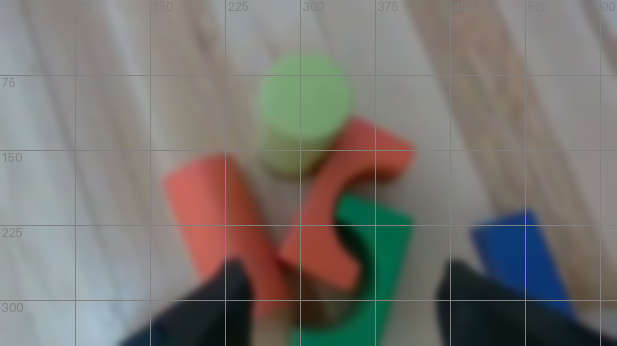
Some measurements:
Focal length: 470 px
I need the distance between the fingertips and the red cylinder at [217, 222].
Estimated at 7.1cm.
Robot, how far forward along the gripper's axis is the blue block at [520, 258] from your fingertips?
I'd say 7.9cm.
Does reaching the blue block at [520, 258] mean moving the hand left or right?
Right.
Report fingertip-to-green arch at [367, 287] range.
Around 7.1cm to the green arch at [367, 287].
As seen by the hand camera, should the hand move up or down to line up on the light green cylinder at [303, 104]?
That's a move up.
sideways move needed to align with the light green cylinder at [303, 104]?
Probably 0.9cm to the left.
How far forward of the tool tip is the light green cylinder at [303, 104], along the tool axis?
It's 5.2cm.
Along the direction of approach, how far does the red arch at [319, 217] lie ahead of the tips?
6.2cm.
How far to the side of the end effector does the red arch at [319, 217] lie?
Just about 0.3cm to the left.
